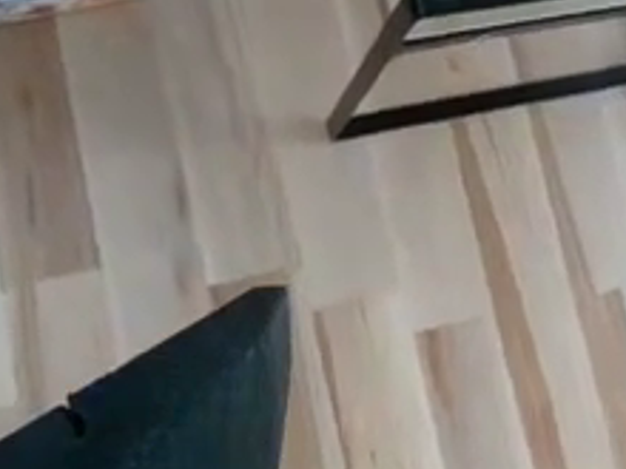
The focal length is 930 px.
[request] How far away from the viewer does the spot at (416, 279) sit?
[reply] approximately 45.9 cm
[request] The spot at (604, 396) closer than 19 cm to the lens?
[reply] no
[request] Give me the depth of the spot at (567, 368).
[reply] approximately 46.6 cm
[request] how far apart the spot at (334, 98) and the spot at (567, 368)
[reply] approximately 18.2 cm
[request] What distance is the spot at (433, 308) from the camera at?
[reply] approximately 45.9 cm
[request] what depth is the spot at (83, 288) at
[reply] approximately 43.7 cm
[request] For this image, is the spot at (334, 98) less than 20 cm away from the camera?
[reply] no
